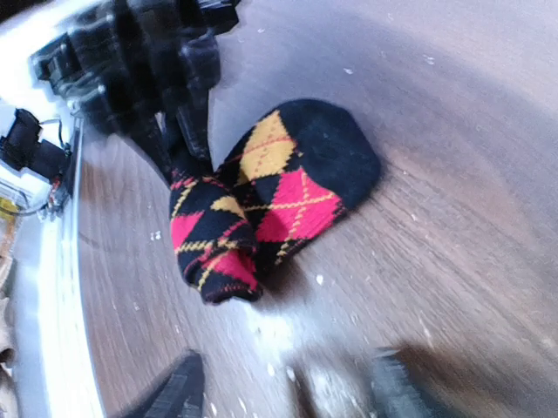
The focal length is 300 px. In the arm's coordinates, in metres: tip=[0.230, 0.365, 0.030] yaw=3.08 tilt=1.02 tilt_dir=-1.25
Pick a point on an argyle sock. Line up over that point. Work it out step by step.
Argyle sock: at (305, 165)
Where the gripper would land: (313, 363)
Gap right in the image ≈ 0.007 m (measured in the arm's xy plane; from this camera angle, the point appears left of the landing spot)
Gap up in the image ≈ 0.086 m
Image right, in the arm's axes = (cos(yaw), sin(yaw)) = (cos(3.08), sin(3.08)) = (-0.998, 0.062)
Image up, in the arm's axes = (-sin(yaw), cos(yaw)) = (-0.062, -0.998)
Move = gap right * image right + gap up * image up = 0.007 * (-0.998, 0.062) + 0.086 * (-0.062, -0.998) = (-0.012, -0.085) m
Goal = tip + move = (0.230, 0.365) + (-0.012, -0.085) = (0.218, 0.280) m
Length of the move = sqrt((-0.012)^2 + (-0.085)^2) = 0.086 m
Lined up to begin with (within 0.02 m)? 0.086 >= 0.02, so no
